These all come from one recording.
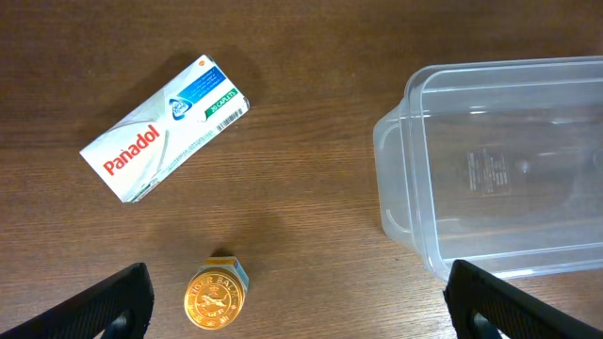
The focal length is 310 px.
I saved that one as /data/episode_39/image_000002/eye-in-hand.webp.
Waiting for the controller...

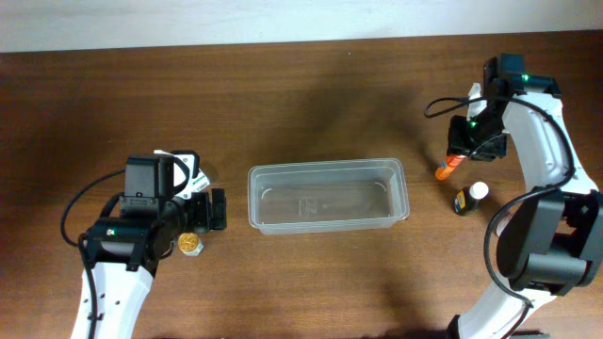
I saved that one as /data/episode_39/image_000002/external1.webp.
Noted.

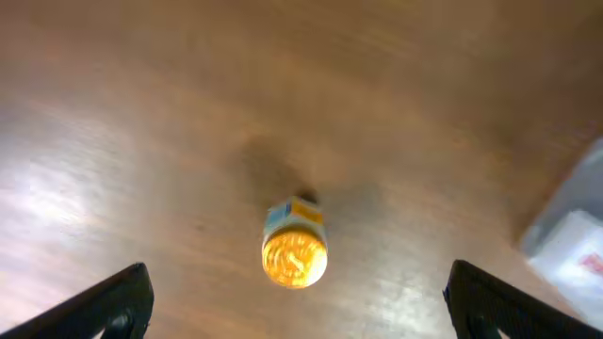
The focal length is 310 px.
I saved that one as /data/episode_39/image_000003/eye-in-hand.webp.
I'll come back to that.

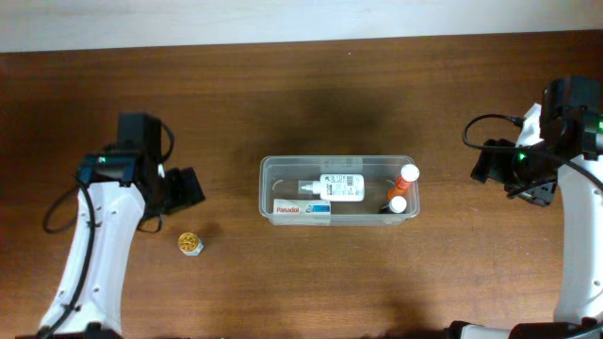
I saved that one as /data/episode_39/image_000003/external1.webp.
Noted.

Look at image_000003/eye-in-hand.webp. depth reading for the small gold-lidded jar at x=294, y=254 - 19 cm
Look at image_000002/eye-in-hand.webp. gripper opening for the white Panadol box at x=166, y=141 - 5 cm
